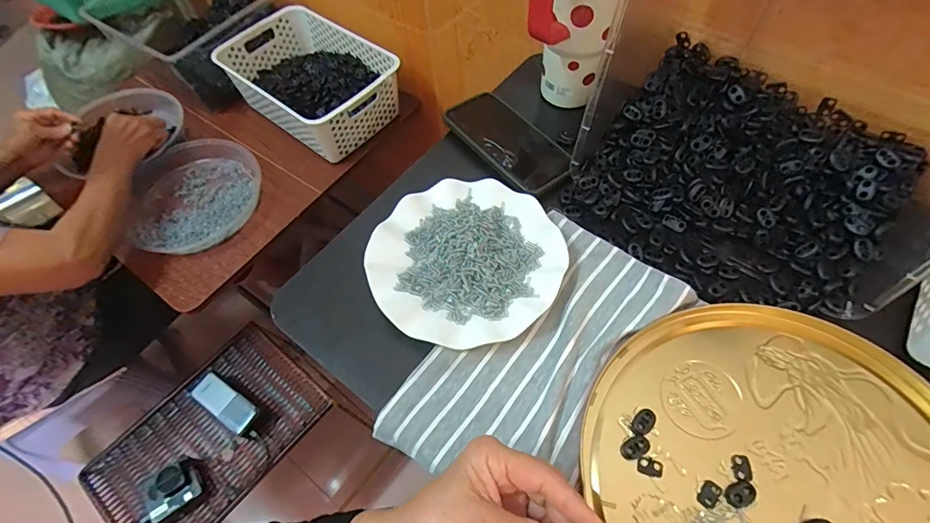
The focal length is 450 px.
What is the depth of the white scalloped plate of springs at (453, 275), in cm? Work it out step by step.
Opposite edges: (363, 264), (569, 264)
Physical size ≈ 20.3 cm
Size in pixels = 569 - 363 = 206 px
Distance from the camera = focal length × physical size / size in pixels = 450 × 20.3 / 206 = 44.3 cm
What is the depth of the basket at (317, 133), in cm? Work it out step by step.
Opposite edges: (246, 28), (385, 126)
Physical size ≈ 31.9 cm
Size in pixels = √((385 - 246)² + (126 - 28)²) = 170 px
Distance from the camera = focal length × physical size / size in pixels = 450 × 31.9 / 170 = 84.4 cm
